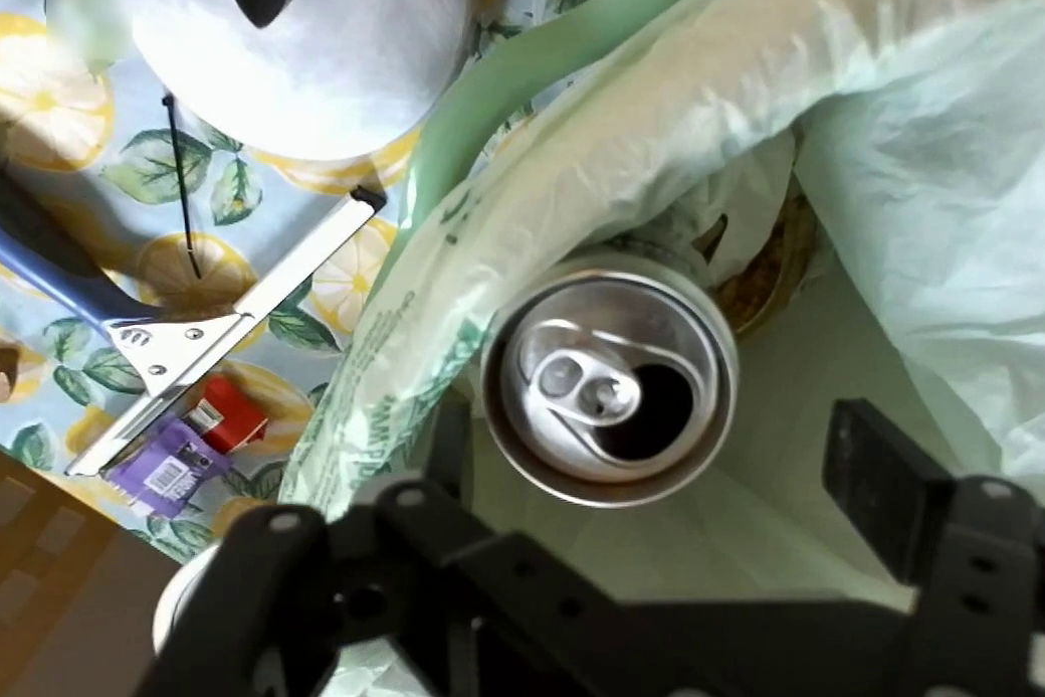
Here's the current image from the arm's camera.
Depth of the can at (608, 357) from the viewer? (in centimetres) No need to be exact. 15 cm
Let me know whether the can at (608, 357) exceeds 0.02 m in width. Yes
